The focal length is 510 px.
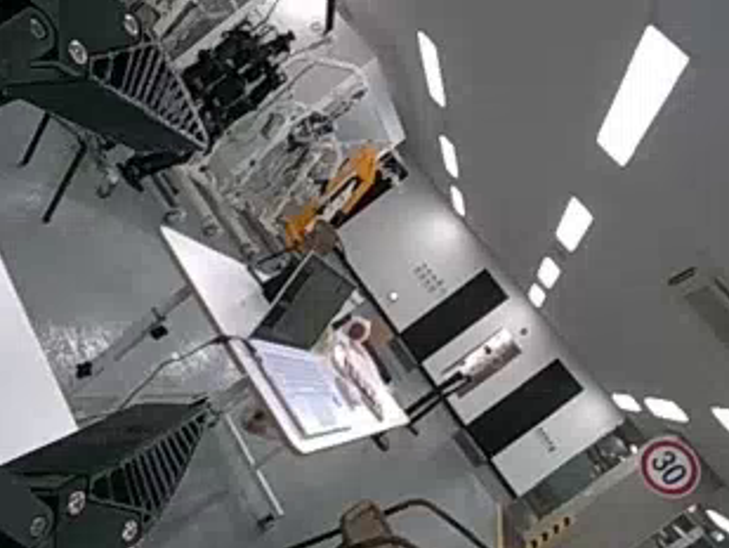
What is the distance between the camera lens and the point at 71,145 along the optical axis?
9.595ft

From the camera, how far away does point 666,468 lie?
3986 millimetres

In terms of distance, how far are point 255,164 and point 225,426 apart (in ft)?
11.813

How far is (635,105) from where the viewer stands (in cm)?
282.7

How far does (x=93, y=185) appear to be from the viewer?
111.82 inches

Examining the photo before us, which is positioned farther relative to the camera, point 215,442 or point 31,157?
point 31,157

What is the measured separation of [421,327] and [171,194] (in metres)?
5.750

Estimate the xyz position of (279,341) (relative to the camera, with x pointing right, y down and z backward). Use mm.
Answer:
(-200, 160, -1228)

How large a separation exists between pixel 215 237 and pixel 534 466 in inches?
261.71

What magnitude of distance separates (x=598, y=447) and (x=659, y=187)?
6.160 m

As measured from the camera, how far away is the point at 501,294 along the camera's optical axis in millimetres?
8545

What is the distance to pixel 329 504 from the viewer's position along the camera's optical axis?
2.771m

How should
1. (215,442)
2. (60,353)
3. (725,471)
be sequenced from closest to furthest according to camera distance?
(60,353), (215,442), (725,471)

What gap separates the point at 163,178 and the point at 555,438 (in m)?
7.271

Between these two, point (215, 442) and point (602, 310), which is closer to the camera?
point (215, 442)

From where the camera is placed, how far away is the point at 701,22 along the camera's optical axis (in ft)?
7.192

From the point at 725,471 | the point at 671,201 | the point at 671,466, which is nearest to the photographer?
the point at 671,201

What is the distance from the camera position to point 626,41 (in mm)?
2696

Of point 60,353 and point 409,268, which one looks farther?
point 409,268

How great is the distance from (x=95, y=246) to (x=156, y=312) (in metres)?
1.470

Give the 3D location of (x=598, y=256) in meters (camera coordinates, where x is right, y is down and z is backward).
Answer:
(2.338, -0.177, -5.015)

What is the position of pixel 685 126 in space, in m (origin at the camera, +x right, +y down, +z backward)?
(1.768, -0.814, -2.725)

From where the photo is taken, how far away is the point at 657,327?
4.826m
